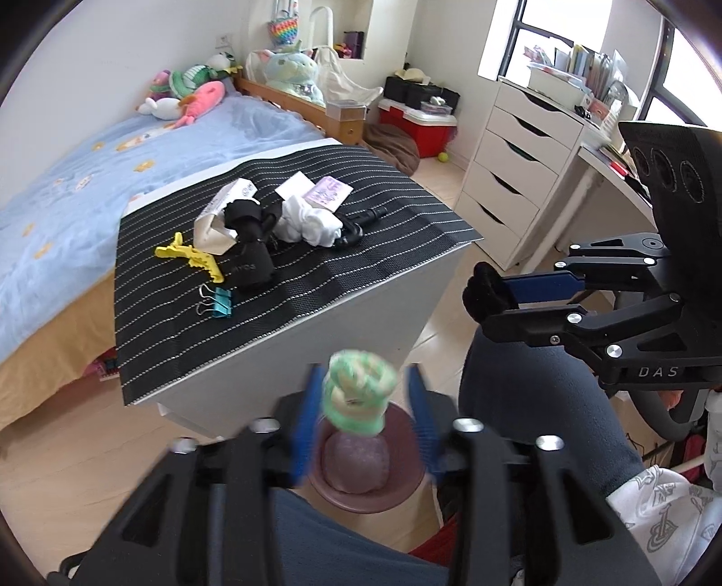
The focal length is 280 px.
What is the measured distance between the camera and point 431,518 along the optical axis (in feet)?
1.667

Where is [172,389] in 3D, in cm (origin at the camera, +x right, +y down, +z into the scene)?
(-15.5, 6.8, 17.9)

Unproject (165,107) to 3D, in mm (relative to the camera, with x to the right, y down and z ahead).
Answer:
(-836, -834, 707)

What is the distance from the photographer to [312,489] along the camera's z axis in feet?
1.730

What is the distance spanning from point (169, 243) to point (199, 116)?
0.926 meters

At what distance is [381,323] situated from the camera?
0.341m

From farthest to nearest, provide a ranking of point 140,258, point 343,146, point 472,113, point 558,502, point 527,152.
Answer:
1. point 472,113
2. point 527,152
3. point 343,146
4. point 140,258
5. point 558,502

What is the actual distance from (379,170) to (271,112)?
18.81 inches

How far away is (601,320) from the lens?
0.088 m

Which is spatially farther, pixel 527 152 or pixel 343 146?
pixel 527 152

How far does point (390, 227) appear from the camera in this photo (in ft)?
1.011

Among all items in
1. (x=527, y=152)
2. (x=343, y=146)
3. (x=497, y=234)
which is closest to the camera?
(x=343, y=146)

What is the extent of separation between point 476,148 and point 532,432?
3.295ft

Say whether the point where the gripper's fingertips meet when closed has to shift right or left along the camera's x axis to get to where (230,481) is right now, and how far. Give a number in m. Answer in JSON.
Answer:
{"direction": "left", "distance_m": 0.033}

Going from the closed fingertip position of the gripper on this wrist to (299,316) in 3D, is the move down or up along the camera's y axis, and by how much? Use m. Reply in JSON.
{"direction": "up", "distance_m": 0.026}

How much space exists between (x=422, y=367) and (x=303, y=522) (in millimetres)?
606

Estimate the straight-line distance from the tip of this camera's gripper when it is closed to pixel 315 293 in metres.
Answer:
0.127

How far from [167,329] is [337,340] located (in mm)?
176

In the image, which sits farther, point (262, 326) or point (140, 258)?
point (140, 258)

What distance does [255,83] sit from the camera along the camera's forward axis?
78.3 cm

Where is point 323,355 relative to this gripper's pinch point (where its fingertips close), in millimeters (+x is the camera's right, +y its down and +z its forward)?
(-46, 22, 179)

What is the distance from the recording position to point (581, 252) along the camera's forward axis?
5.46 inches

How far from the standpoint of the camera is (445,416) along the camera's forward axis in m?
0.084

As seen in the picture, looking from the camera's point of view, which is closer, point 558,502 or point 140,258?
point 558,502

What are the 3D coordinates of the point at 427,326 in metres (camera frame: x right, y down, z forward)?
(0.191, 0.063, 0.828)

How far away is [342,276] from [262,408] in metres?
0.206

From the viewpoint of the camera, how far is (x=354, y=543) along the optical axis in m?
0.179
